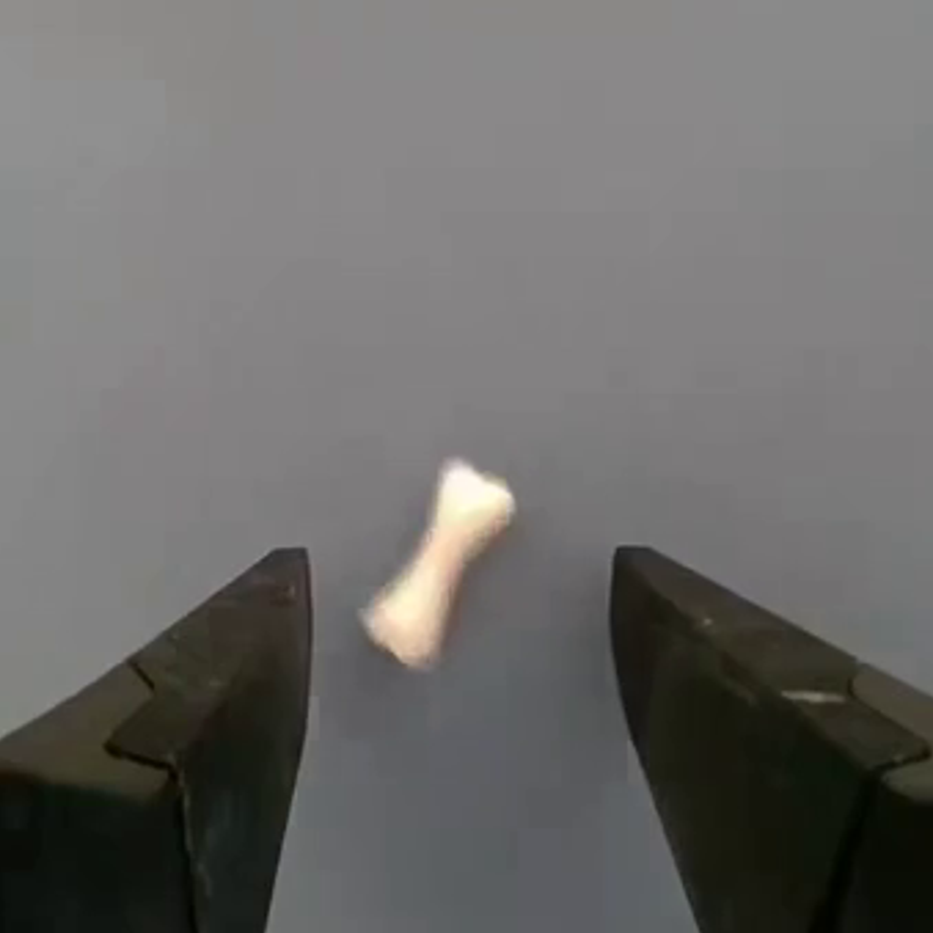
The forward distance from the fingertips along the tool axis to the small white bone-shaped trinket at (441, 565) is 0.4 in.
